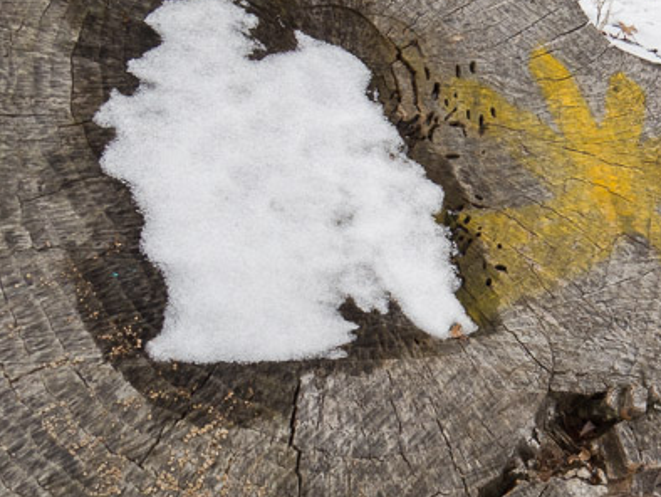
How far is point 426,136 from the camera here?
1626 millimetres

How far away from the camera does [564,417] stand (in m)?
1.35

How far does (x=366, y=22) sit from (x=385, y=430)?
911 millimetres

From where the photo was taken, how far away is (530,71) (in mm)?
1694

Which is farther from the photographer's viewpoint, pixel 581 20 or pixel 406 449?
pixel 581 20

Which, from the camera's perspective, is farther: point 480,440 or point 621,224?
point 621,224

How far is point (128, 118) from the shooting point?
1.46 m

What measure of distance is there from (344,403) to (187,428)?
0.24 meters

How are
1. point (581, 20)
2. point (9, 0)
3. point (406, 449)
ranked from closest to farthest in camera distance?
point (406, 449) < point (9, 0) < point (581, 20)

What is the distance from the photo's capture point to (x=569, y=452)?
129 cm

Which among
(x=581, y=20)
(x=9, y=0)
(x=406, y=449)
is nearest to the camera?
(x=406, y=449)

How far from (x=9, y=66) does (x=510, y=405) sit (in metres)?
1.07

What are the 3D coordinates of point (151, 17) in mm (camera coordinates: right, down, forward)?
(-345, -460, 1548)

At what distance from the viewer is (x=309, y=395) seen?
1244mm

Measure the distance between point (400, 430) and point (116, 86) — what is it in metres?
0.83

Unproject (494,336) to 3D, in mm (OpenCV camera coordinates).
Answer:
(313, 168, 1390)

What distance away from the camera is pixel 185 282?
134cm

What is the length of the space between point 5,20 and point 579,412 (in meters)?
1.26

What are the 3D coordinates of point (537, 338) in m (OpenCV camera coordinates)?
(0.40, 0.17, 1.40)

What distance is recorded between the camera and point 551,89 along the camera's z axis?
66.4 inches

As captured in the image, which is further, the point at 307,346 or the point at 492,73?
the point at 492,73

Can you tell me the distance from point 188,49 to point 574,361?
98 cm

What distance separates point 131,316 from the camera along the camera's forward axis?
1.29m
